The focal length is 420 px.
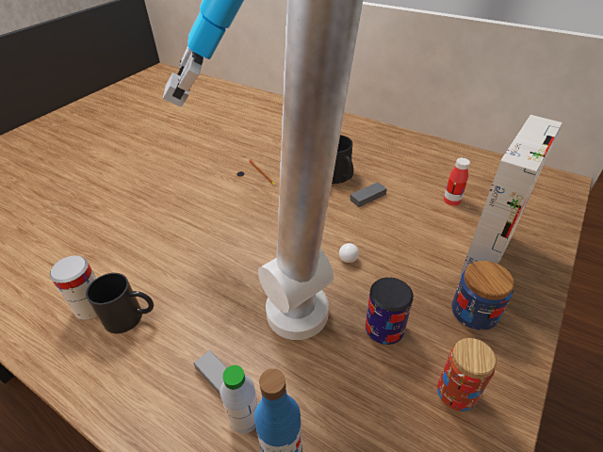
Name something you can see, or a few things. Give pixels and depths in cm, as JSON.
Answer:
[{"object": "box", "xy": [512, 189], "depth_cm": 69.6}, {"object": "jar", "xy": [466, 374], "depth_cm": 60.2}, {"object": "bottle", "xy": [457, 183], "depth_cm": 100.5}, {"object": "block", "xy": [367, 194], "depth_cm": 106.2}]

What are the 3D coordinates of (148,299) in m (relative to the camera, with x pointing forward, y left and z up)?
(0.775, 0.285, -0.138)

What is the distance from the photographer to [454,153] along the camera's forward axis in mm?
1228

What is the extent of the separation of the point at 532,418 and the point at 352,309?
343mm

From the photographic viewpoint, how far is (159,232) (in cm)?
100.5

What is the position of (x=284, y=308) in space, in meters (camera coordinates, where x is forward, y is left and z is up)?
(0.716, 0.030, -0.142)

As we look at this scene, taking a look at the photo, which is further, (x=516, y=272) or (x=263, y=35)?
(x=263, y=35)

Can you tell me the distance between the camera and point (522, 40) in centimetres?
102.4

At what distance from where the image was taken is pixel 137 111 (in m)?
1.469

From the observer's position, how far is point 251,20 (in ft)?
4.654

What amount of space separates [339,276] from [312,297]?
0.498 ft

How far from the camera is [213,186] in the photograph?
113.3 centimetres

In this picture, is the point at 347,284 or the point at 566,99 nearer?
the point at 347,284

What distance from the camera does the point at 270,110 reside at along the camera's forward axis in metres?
1.451

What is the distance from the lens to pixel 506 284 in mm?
728

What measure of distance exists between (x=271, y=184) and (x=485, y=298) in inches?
24.58

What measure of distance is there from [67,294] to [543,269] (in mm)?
955

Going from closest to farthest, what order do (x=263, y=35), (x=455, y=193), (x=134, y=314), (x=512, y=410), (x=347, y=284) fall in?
(x=512, y=410) → (x=134, y=314) → (x=347, y=284) → (x=455, y=193) → (x=263, y=35)
